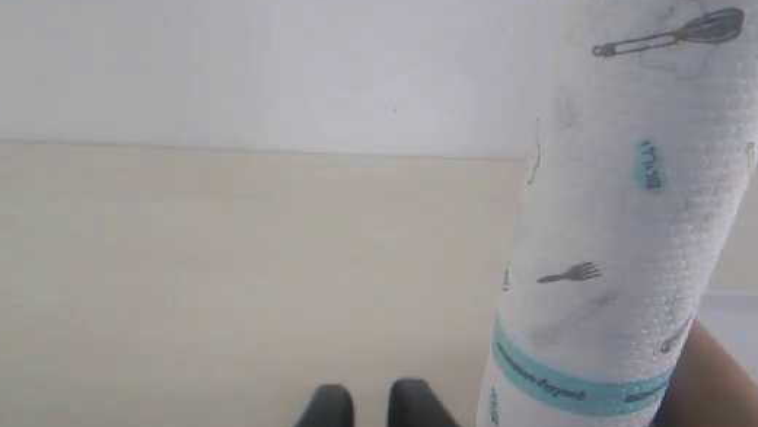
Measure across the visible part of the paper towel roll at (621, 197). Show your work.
Actual span ≈ 7.9 cm
Endpoints: (531, 161), (726, 239)
Span in the image = √((726 - 531)² + (239 - 161)²) = 210 px
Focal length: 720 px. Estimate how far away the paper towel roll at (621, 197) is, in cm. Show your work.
Depth = focal length × actual span / span in the image = 720 × 7.9 / 210 = 27.1 cm
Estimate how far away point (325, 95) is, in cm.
64.5
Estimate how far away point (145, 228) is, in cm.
53.7
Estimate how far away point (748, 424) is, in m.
0.319
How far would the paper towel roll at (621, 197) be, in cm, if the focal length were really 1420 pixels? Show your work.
Depth = focal length × actual span / span in the image = 1420 × 7.9 / 210 = 53.4 cm
